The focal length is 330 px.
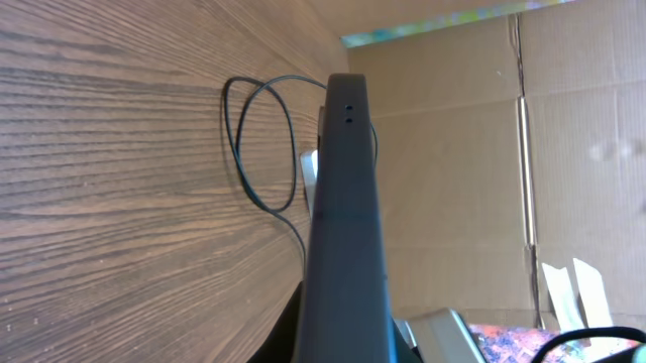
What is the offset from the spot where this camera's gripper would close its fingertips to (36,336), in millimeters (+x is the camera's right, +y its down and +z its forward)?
(-171, 59, 100)

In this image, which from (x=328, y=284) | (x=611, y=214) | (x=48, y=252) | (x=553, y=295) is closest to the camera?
(x=328, y=284)

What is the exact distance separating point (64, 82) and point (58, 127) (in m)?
0.03

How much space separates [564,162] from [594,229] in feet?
0.58

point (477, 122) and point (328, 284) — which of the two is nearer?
point (328, 284)

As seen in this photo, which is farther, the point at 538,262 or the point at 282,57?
the point at 538,262

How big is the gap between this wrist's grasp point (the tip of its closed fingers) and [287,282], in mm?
426

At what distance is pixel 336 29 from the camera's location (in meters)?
0.84

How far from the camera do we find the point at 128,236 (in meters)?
0.26

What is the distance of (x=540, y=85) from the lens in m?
0.80

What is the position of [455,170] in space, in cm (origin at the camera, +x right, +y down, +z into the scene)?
(35.9, -3.1, 88.8)

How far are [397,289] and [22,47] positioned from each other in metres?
0.95

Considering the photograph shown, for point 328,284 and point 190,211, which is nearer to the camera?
point 328,284

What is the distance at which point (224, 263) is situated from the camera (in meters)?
0.37

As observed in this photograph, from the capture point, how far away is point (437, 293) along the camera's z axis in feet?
3.06

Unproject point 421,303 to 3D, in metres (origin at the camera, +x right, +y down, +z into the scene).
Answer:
(0.284, 0.351, 0.949)

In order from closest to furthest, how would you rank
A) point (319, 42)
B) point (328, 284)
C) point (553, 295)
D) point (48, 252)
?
point (328, 284)
point (48, 252)
point (319, 42)
point (553, 295)

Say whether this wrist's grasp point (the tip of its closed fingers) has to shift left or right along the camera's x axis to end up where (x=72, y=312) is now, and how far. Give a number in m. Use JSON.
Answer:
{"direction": "left", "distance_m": 0.165}

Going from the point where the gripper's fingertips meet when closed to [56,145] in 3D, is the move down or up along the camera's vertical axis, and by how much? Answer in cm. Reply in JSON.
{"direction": "up", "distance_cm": 5.8}

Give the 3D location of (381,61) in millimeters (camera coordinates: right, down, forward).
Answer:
(163, -345, 928)

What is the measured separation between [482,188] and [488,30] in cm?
40.5

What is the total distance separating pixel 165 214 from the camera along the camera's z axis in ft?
0.96

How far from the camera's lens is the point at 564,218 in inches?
31.87

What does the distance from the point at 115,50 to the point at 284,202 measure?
30.7 cm

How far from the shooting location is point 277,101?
514 millimetres

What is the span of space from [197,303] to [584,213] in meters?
0.90

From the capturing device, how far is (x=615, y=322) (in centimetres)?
79.5
